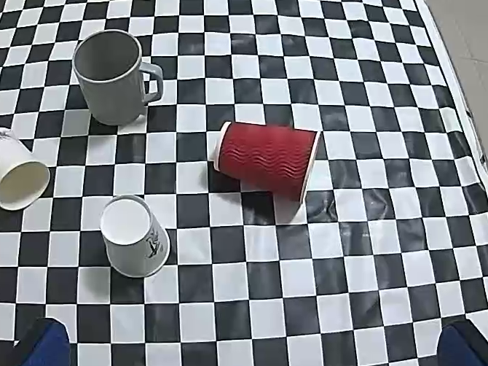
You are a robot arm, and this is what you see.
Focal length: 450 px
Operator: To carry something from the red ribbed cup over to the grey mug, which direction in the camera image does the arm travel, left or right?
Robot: Left
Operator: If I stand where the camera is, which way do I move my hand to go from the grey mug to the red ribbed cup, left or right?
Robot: Right
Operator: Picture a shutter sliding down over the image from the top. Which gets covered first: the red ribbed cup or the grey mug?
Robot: The grey mug
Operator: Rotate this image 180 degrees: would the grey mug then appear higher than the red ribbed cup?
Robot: No
